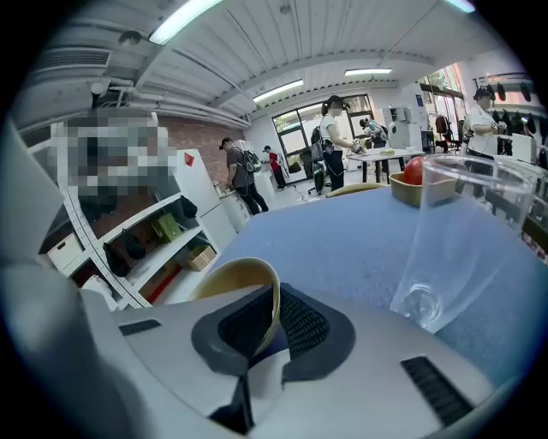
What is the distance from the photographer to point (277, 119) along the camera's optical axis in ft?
12.902

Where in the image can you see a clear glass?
(454,240)

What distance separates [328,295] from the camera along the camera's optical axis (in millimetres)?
142

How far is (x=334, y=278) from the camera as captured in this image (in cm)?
16.1

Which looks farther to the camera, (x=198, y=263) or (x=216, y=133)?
(x=216, y=133)

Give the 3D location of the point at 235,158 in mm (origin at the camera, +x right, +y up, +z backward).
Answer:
(-667, 998, -1902)

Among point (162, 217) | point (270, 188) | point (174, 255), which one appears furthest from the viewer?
point (270, 188)

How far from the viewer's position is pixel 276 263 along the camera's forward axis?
0.742ft

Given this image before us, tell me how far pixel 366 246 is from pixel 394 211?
13.5 cm

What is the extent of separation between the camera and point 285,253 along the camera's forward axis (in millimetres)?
244

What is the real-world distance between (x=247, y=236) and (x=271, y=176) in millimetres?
4222

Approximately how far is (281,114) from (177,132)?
3564 millimetres

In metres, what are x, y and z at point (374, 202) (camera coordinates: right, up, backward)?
(0.253, 0.046, -0.286)

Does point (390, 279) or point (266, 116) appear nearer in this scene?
point (390, 279)

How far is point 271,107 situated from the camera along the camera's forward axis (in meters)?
3.536

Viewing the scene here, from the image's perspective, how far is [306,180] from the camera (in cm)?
429.0

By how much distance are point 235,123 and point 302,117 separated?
7.456 ft

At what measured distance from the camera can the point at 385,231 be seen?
19.3 cm
